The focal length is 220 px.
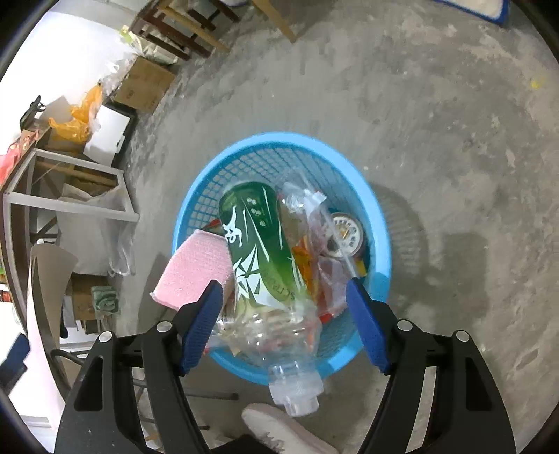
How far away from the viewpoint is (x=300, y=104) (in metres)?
0.477

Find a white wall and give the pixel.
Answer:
(66,52)

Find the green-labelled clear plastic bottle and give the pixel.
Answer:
[258,241]

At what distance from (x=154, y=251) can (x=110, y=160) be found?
863 mm

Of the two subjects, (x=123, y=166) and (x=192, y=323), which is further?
(x=123, y=166)

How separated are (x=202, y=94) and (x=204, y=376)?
1.026m

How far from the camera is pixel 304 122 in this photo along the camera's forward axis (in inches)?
18.57

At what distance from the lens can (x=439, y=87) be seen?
1.007ft

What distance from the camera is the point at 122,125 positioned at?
3.240 ft

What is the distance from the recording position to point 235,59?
1.986 ft

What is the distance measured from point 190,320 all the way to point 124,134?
1.554 m

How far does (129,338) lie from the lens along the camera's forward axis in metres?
0.068

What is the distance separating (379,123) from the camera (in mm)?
386

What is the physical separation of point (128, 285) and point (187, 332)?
4.060 feet

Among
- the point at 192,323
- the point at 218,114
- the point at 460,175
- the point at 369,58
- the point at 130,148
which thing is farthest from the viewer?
the point at 130,148

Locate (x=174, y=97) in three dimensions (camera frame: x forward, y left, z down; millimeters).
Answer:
(796, 523, -635)

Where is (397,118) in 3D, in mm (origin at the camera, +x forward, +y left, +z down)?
(366, -239, -235)

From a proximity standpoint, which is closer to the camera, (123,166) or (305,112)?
(305,112)

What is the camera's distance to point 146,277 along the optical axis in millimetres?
828
